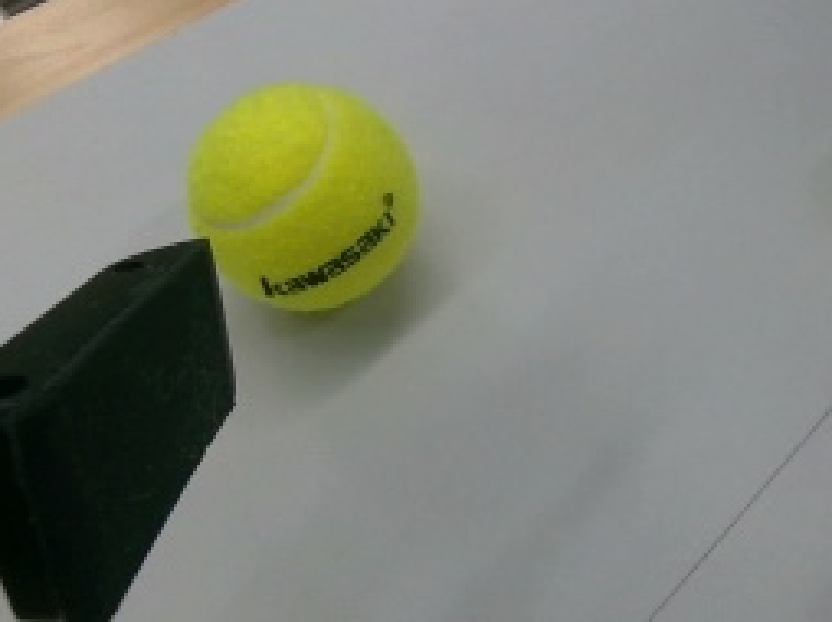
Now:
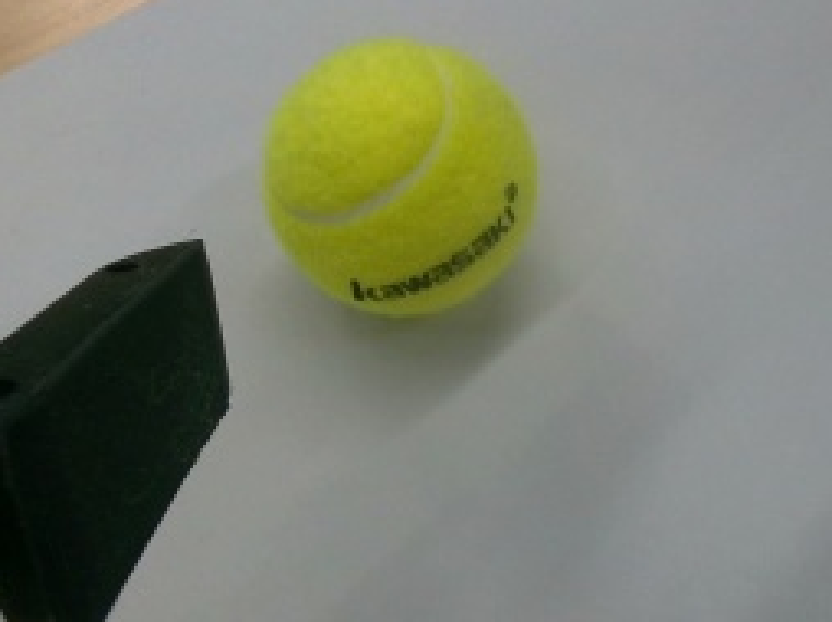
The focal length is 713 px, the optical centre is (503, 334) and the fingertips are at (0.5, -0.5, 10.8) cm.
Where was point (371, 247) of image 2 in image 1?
[272, 247]
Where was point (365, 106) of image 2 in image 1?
[262, 134]
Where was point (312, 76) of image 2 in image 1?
[222, 115]
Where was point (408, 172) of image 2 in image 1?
[298, 184]
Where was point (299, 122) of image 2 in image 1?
[211, 150]
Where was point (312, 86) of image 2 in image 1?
[221, 121]
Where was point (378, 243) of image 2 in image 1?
[277, 243]
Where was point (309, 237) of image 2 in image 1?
[222, 241]
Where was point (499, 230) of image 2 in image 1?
[380, 231]
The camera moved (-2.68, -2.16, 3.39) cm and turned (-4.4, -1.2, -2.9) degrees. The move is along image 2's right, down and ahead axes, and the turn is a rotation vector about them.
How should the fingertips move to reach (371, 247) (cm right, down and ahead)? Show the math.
In image 1: (272, 247)
Lens distortion: small
With the camera's turn undone = (272, 247) rotated by (4.4, 1.2, 2.9) degrees = (292, 180)
Disparity in x = 292 - 371 = -79 px
Pixels from centre = 292 - 503 = -211 px
Depth = (focal length * move right - pixels from centre * move ahead) / disparity = (713 * (-2.68) - (-211) * 3.39) / (-79) = (-1910.84 - (-715.29)) / (-79) = -1195.55 / (-79) = 15.1 cm
Right of the camera = (x - centre x) * depth / focal length = (371 - 503) * 15.1 / 713 = -2.8 cm
Down from the camera = (y - centre y) * depth / focal length = (247 - 334) * 15.1 / 713 = -1.8 cm
Offset = (right, down, depth) - fingertips = (-2.8, -1.8, 15.1) - (0.5, -0.5, 10.8) = (-3.3, -1.3, 4.3) cm
Is that point where the fingertips would close? no
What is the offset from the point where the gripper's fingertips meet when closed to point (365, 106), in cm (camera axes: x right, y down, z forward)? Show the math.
In image 1: (262, 134)
Lens distortion: small
With the camera's turn undone = (262, 134) rotated by (4.4, 1.2, 2.9) degrees = (285, 63)
Disparity in x = 285 - 365 = -80 px
Pixels from centre = 285 - 503 = -218 px
Depth = (focal length * move right - pixels from centre * move ahead) / disparity = (713 * (-2.68) - (-218) * 3.39) / (-80) = (-1910.84 - (-739.02)) / (-80) = -1171.82 / (-80) = 14.6 cm
Right of the camera = (x - centre x) * depth / focal length = (365 - 503) * 14.6 / 713 = -2.8 cm
Down from the camera = (y - centre y) * depth / focal length = (106 - 334) * 14.6 / 713 = -4.7 cm
Offset = (right, down, depth) - fingertips = (-2.8, -4.7, 14.6) - (0.5, -0.5, 10.8) = (-3.3, -4.2, 3.8) cm
Is that point where the fingertips would close? no
